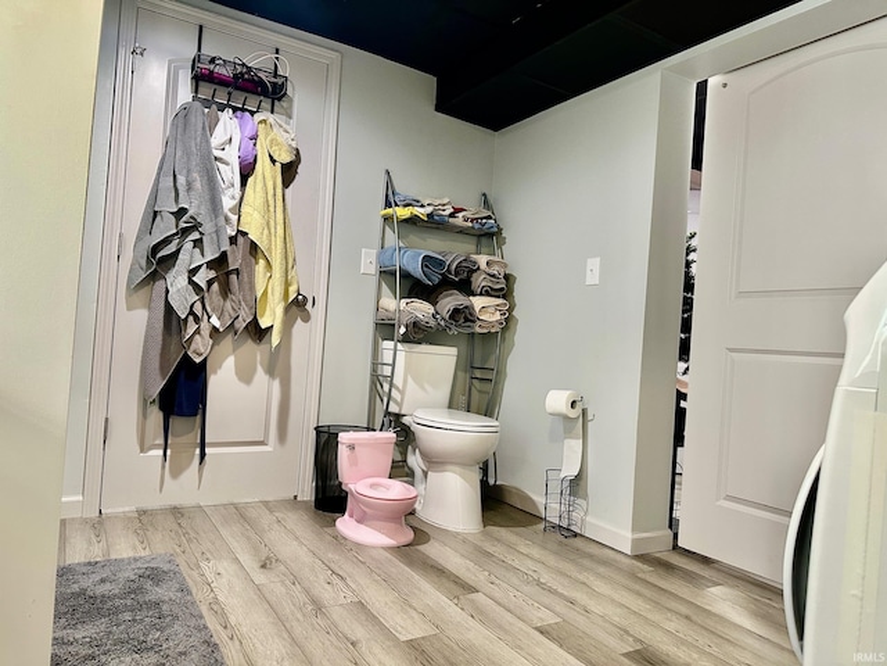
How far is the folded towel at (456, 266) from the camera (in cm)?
289.1
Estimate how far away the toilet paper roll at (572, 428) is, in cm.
256.1
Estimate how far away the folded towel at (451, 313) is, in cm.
280.3
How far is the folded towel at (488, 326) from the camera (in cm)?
291.2
